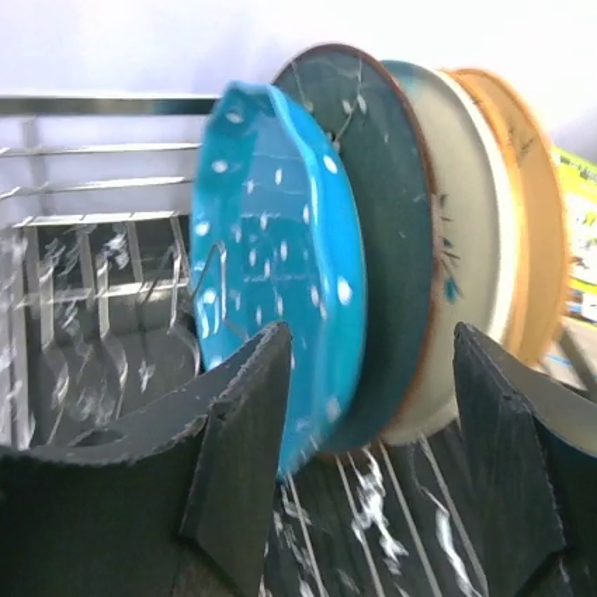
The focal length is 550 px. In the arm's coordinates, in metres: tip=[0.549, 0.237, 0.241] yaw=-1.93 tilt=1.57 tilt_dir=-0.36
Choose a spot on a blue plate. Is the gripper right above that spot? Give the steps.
Blue plate: at (276, 238)
Where the gripper would land: (269, 541)
Gap right in the picture ≈ -0.026 m
Gap up in the picture ≈ 0.113 m
Picture right, in the arm's axes = (cos(yaw), sin(yaw)) = (cos(-1.93), sin(-1.93)) = (-0.352, -0.936)
Picture up, in the arm's axes = (-sin(yaw), cos(yaw)) = (0.936, -0.352)
Move = gap right * picture right + gap up * picture up = -0.026 * (-0.352, -0.936) + 0.113 * (0.936, -0.352) = (0.115, -0.015) m
New position = tip + move = (0.549, 0.237) + (0.115, -0.015) = (0.664, 0.222) m
Length of the move = sqrt(0.115^2 + (-0.015)^2) = 0.116 m
Lined up (within 0.02 m)? 0.116 >= 0.02, so no
